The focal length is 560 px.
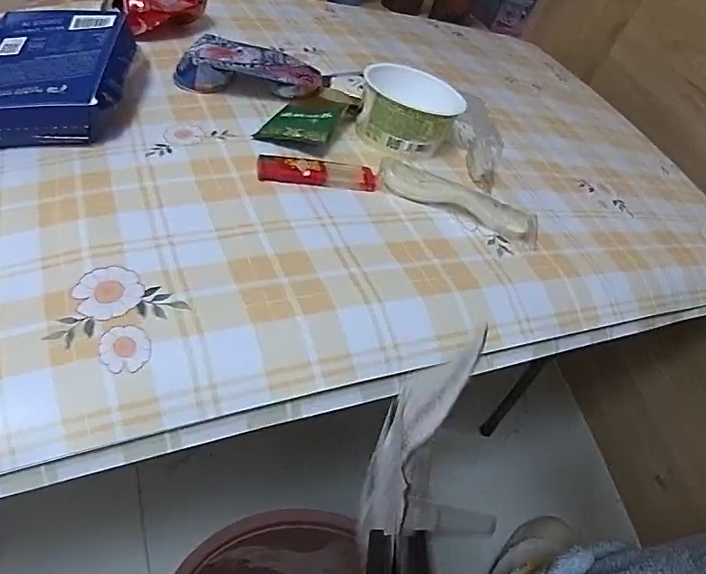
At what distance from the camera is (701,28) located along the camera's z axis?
72.0 cm

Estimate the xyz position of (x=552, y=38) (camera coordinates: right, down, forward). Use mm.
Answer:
(346, -471, 905)

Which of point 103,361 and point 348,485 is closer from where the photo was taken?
point 103,361

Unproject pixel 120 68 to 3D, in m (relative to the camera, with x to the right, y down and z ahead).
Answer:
(-0.176, -0.174, 0.379)

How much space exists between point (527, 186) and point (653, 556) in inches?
14.17

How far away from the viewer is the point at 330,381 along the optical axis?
0.290 meters

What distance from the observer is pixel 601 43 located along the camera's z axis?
0.899 m

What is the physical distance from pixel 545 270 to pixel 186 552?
0.556 meters

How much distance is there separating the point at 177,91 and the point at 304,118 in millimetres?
117

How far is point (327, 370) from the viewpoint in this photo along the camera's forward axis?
29.1 centimetres

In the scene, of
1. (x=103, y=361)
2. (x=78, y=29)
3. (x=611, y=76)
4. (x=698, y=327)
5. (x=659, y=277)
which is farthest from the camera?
(x=611, y=76)

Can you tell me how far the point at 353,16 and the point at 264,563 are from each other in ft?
2.237

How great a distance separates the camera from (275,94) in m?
0.473

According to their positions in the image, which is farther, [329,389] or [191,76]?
[191,76]

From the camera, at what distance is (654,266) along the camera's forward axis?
18.25 inches

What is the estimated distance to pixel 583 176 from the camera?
1.791 feet

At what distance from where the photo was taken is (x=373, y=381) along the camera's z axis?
30.4 cm
